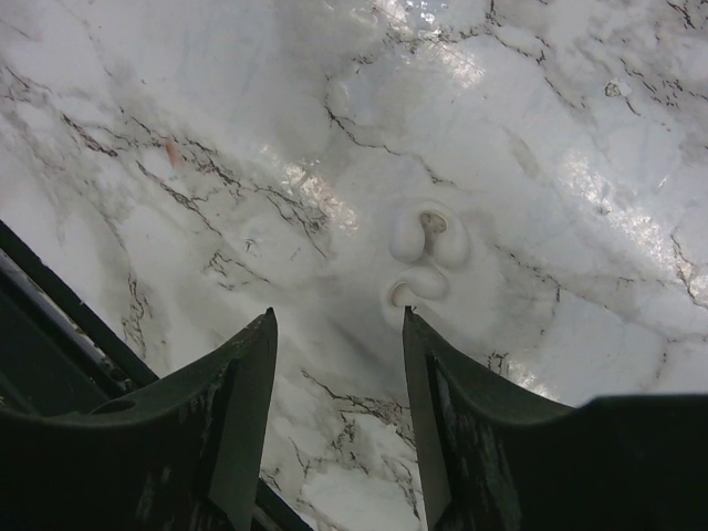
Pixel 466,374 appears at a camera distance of 9.2 centimeters.
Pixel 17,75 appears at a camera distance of 18.7 centimeters.
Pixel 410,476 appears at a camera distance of 18.7 centimeters.
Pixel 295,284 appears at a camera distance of 17.9 centimeters.
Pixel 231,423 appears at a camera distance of 9.6 centimeters.
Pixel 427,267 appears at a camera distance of 16.3 centimeters.
